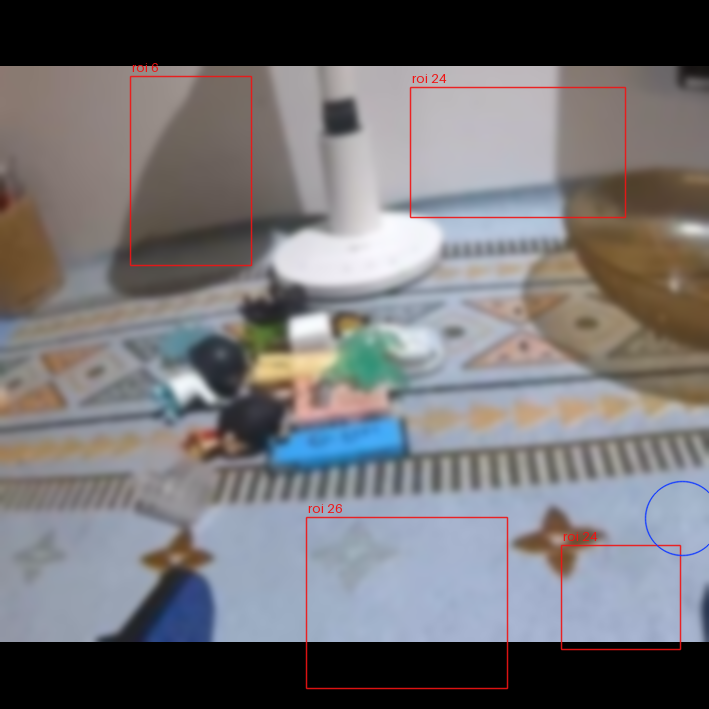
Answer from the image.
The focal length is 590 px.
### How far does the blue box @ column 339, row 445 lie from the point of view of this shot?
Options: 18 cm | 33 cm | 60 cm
33 cm

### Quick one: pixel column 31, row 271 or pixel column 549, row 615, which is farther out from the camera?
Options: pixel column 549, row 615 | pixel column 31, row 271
pixel column 31, row 271

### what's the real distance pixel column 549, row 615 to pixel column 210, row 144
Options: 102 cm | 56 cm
56 cm

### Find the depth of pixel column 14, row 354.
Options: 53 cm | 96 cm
53 cm

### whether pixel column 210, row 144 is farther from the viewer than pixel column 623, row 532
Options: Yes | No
Yes

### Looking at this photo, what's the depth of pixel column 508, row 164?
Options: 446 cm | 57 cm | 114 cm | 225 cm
57 cm

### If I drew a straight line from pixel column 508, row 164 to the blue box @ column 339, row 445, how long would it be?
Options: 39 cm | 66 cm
39 cm

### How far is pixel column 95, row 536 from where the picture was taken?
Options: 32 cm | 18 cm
32 cm

